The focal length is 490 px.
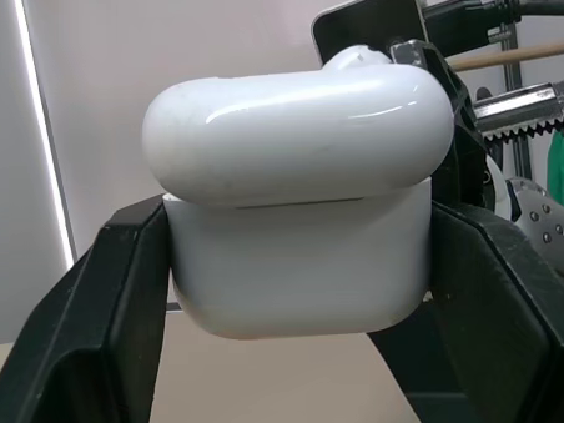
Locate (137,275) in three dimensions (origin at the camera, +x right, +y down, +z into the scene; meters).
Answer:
(-0.021, 0.009, 0.072)

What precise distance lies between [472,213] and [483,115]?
9.5 centimetres

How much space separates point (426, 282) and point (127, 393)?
0.058 meters

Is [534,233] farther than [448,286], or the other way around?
[534,233]

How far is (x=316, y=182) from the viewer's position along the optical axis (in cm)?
7.9

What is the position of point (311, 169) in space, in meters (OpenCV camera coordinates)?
(0.004, -0.007, 0.077)

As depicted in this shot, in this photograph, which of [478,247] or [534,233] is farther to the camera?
[534,233]

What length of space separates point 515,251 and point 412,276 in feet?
0.076

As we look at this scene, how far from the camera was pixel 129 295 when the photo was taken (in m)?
0.067

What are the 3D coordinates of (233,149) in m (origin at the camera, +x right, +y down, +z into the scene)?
(-0.007, -0.010, 0.074)

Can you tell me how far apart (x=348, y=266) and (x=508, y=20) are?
149mm

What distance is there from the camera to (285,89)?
3.00 inches

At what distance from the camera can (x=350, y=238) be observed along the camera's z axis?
9.0 centimetres

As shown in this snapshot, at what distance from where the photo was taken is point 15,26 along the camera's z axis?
3.627ft

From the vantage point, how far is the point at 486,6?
7.41 inches

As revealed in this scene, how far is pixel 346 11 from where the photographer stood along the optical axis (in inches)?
7.30

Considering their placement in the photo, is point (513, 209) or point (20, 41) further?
point (20, 41)

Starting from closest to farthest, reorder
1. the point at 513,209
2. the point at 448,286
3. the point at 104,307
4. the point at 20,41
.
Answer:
the point at 104,307 → the point at 448,286 → the point at 513,209 → the point at 20,41

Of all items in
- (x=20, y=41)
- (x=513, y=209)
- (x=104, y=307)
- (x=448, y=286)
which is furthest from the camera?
(x=20, y=41)

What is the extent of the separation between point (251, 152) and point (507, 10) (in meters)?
0.159

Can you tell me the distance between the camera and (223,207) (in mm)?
89

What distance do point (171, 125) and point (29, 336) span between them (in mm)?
36

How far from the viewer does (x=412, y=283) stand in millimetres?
94
